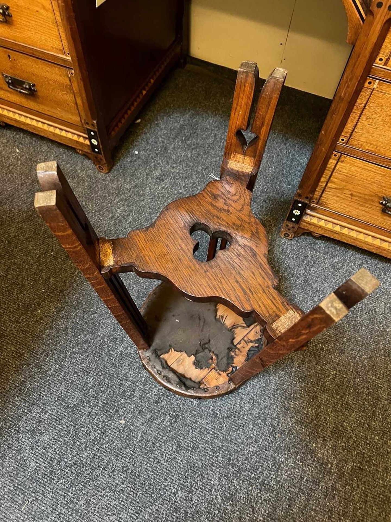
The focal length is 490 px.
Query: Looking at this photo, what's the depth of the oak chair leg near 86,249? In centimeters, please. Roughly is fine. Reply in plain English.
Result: Its depth is about 79 cm.
